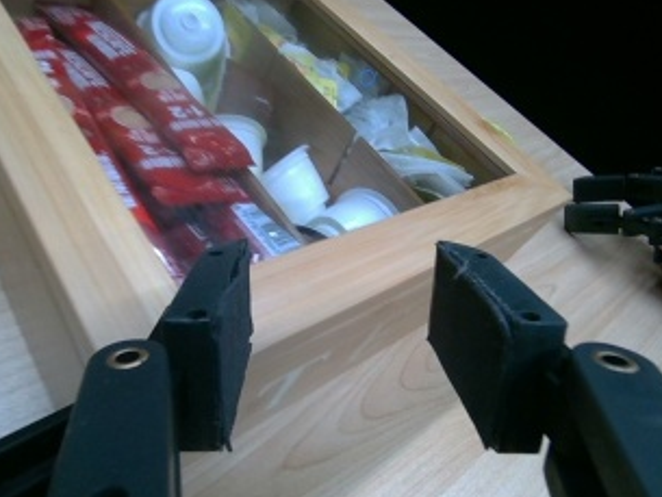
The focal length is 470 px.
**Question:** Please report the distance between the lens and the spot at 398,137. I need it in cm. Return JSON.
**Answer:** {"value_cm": 24.5}

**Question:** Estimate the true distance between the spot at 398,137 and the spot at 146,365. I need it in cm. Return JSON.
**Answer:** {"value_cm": 20.4}

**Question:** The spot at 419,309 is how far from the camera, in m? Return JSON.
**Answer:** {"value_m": 0.219}

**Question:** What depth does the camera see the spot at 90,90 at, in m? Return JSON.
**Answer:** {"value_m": 0.173}

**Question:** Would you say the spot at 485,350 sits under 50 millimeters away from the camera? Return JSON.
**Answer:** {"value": false}

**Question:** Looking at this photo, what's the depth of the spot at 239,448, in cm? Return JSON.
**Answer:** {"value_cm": 18.3}

